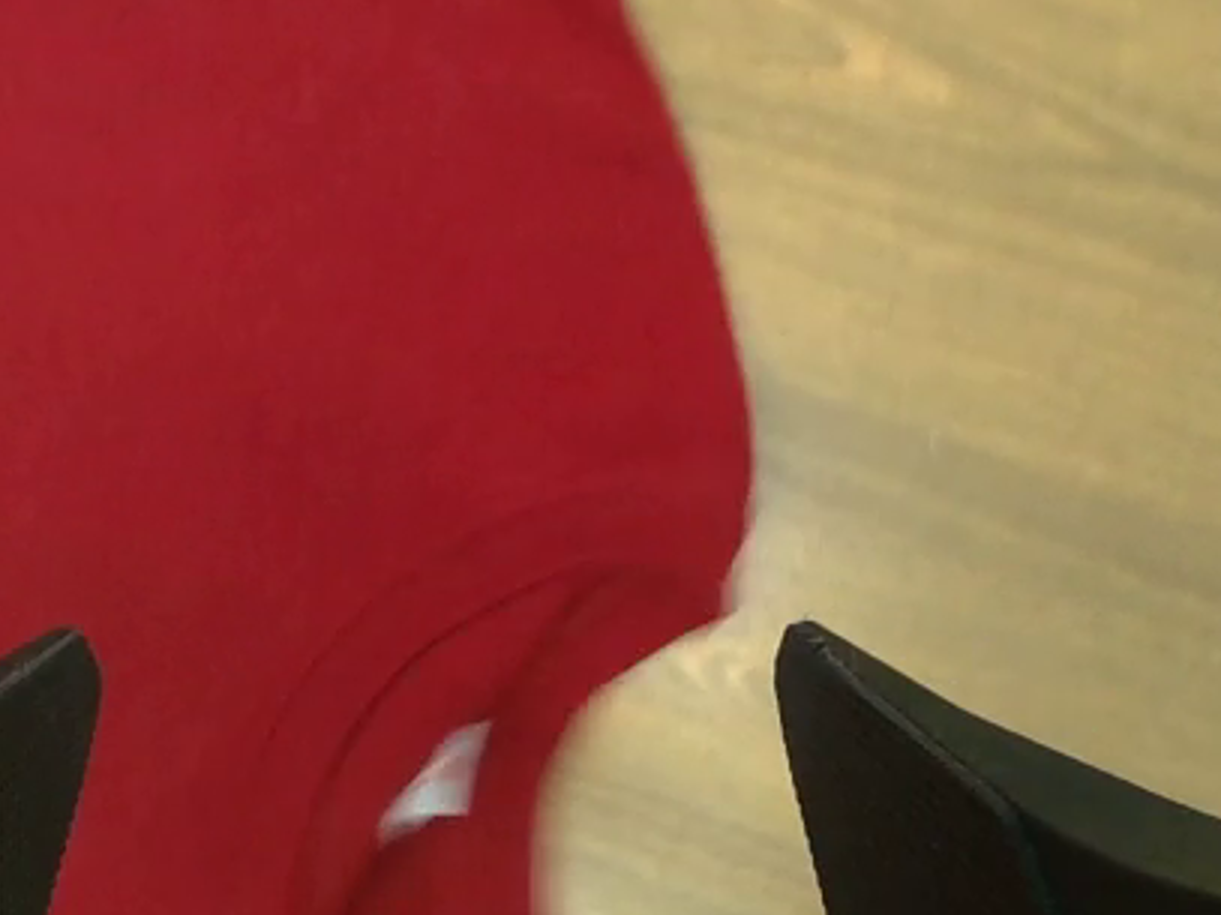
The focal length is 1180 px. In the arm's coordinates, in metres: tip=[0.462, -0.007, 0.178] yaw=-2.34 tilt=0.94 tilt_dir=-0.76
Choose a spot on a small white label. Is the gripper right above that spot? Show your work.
Small white label: pixel (445, 790)
Spot straight below the gripper: (458, 618)
Error right in the image: about -0.004 m
Error up in the image: about -0.044 m
Image right, in the arm's axes = (cos(yaw), sin(yaw)) = (cos(-2.34), sin(-2.34)) = (-0.696, -0.718)
Image up, in the arm's axes = (-sin(yaw), cos(yaw)) = (0.718, -0.696)
Move = error right * image right + error up * image up = -0.004 * (-0.696, -0.718) + (-0.044) * (0.718, -0.696) = (-0.029, 0.033) m
Goal = tip + move = (0.462, -0.007) + (-0.029, 0.033) = (0.433, 0.026) m
Distance to move = sqrt((-0.029)^2 + 0.033^2) = 0.044 m
Lined up (within 0.02 m)? 0.044 >= 0.02, so no
